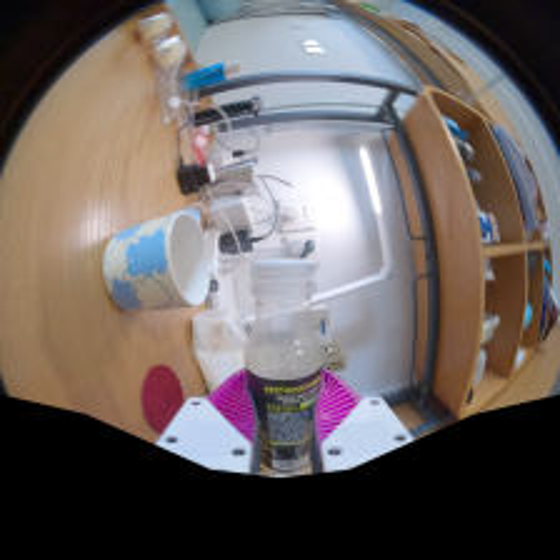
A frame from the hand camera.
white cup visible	true
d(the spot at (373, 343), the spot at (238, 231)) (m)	0.464
